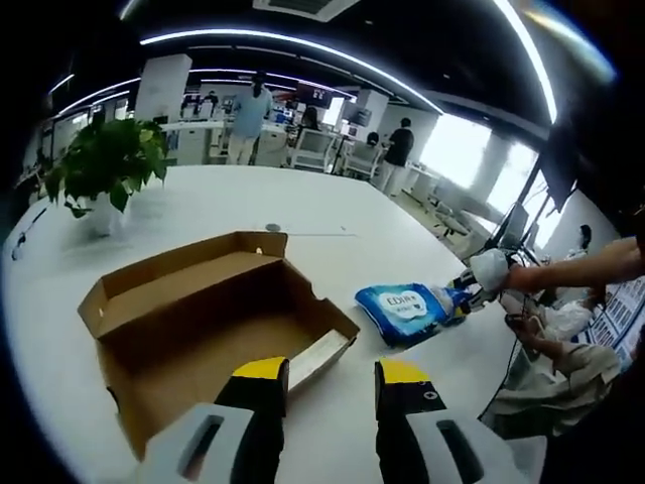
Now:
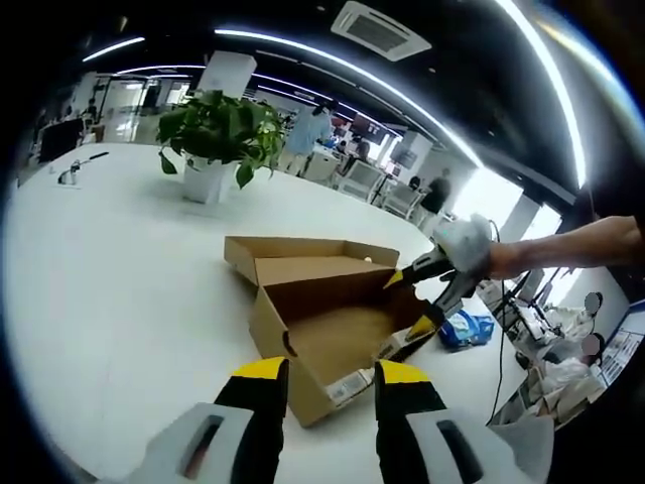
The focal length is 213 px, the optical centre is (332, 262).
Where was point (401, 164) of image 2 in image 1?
[357, 123]
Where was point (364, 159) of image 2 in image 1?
[314, 127]
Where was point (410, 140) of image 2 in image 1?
[365, 98]
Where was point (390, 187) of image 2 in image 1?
[348, 148]
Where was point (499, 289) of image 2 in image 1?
[482, 236]
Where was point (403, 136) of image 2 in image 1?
[357, 96]
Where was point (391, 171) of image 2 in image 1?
[347, 132]
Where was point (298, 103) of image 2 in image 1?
[245, 86]
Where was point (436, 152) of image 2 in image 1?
[393, 105]
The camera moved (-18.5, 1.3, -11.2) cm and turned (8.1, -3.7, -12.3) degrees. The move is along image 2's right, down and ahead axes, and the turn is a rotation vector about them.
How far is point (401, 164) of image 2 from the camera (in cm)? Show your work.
Match in image 1: (357, 123)
Lens distortion: too large to triangulate
Depth by eye ≈ 332.1 cm
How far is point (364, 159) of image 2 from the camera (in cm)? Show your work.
Match in image 1: (314, 127)
Lens distortion: too large to triangulate
Depth by eye ≈ 260.6 cm
